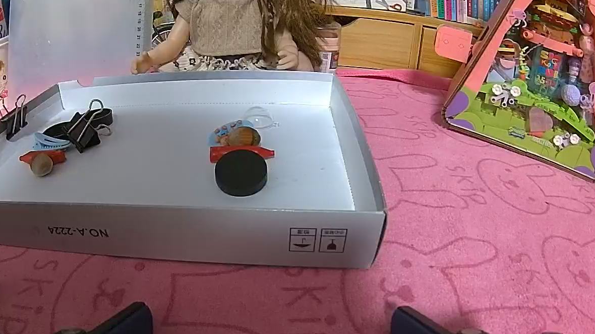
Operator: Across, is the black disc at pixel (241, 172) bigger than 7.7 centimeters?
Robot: No
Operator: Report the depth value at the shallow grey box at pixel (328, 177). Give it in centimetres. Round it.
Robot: 25 centimeters
